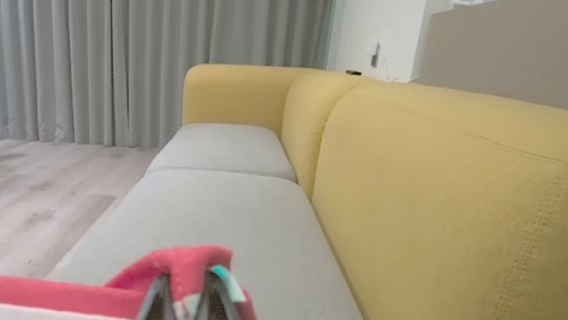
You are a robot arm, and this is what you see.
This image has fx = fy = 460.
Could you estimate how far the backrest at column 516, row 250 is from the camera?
About 52 cm.
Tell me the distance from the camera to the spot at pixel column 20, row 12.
Somewhere near 342 cm.
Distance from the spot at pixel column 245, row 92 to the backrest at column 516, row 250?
Straight line: 240 cm.
